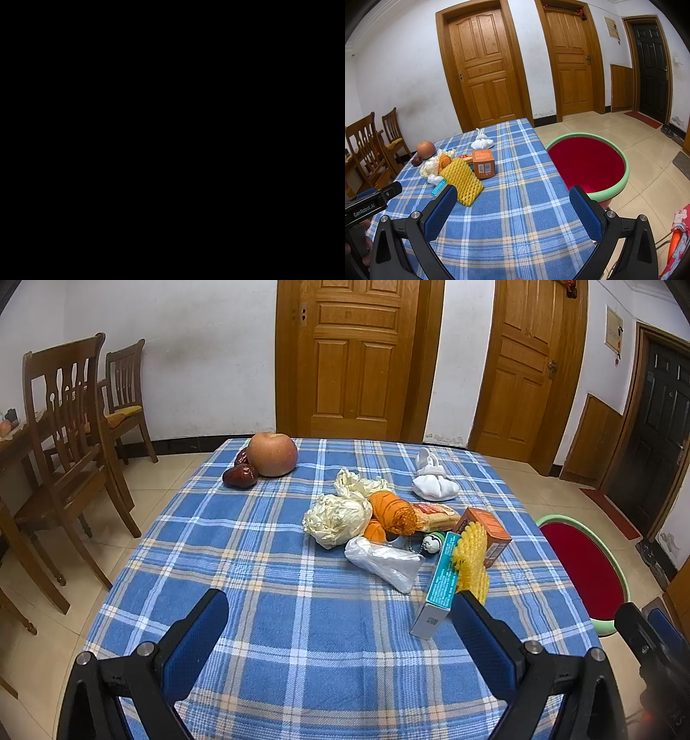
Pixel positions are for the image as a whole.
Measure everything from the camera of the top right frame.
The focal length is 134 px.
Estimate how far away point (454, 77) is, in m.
1.458
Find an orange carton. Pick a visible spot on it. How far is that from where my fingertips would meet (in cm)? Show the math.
Where the fingertips would meet: pixel (515, 184), depth ≈ 12.9 cm
Orange carton: pixel (483, 163), depth ≈ 26.0 cm
Ahead = object depth - fingertip depth = 26.0 - 12.9 = 13.1 cm
Right of the fingertips ≈ -6.3 cm
Down from the fingertips ≈ -0.4 cm
Straight-line distance = √(ahead² + right² + down²) = √(13.1² + (-6.3)² + (-0.4)²) = 14.5 cm
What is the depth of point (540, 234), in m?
0.156
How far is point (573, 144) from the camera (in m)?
0.392
